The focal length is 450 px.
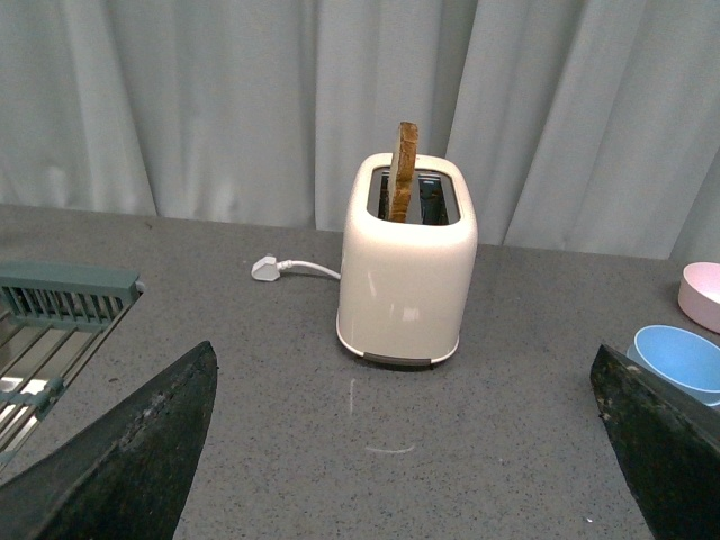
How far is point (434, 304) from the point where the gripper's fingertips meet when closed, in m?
0.336

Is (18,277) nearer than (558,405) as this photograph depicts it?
No

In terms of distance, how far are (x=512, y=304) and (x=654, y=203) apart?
0.286 m

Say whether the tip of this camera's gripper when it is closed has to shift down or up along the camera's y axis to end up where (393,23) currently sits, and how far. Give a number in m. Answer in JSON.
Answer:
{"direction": "up", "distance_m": 0.341}

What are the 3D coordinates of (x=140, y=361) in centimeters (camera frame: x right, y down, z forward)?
(-23.5, 9.1, 47.8)

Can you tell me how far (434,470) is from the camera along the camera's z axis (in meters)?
0.389

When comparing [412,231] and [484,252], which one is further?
[484,252]

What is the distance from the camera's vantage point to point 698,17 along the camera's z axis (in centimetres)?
53.8

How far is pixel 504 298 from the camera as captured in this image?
23.91 inches

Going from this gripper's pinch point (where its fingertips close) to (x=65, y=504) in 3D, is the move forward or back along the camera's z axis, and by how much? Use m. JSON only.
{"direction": "back", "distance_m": 0.044}

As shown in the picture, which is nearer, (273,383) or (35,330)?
(273,383)

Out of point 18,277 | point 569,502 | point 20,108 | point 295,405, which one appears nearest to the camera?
point 569,502

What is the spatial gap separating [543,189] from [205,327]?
0.511 meters

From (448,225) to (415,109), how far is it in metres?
0.276

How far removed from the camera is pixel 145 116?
0.674 meters

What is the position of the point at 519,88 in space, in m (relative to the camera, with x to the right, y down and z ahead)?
(0.215, -0.254, 0.602)

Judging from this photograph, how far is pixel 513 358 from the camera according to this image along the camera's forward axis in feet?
1.674

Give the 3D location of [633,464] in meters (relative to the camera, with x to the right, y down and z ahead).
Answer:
(0.053, 0.036, 0.085)

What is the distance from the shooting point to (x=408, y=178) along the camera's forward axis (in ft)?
1.326

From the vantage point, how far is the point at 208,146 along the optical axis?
0.691 m

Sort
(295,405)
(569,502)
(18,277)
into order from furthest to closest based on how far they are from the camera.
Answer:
(18,277), (295,405), (569,502)

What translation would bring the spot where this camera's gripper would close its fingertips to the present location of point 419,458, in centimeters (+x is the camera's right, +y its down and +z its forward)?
(4.3, 14.4, 29.7)

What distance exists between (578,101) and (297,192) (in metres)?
0.421

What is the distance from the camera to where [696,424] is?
7.2 cm

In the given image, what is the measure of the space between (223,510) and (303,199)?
0.485m

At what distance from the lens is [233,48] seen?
60.1cm

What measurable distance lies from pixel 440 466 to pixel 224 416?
0.669 feet
